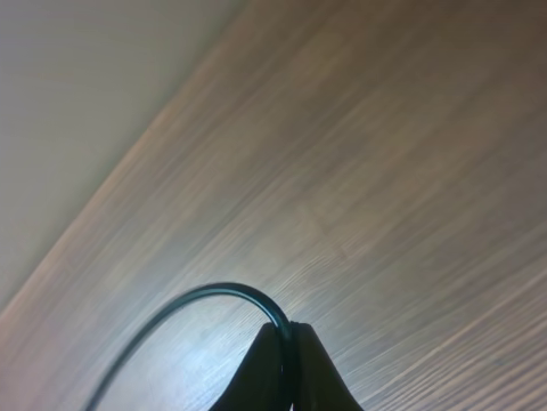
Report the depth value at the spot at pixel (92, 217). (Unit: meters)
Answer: 0.658 m
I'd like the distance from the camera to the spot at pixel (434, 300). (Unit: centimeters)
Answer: 37.3 cm
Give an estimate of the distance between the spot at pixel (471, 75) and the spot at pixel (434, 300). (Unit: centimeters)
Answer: 24.1 cm
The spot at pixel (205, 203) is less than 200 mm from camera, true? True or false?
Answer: false
